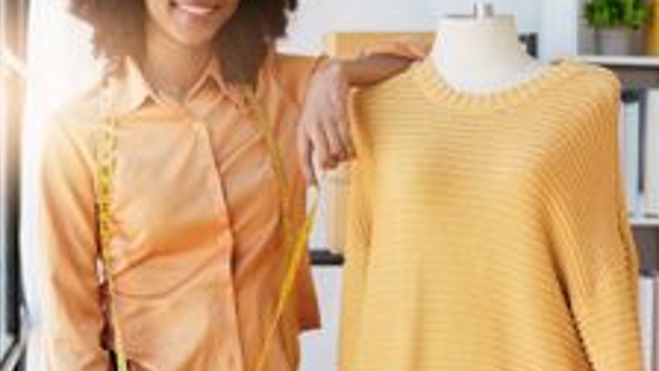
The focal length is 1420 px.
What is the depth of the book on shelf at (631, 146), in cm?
402.0
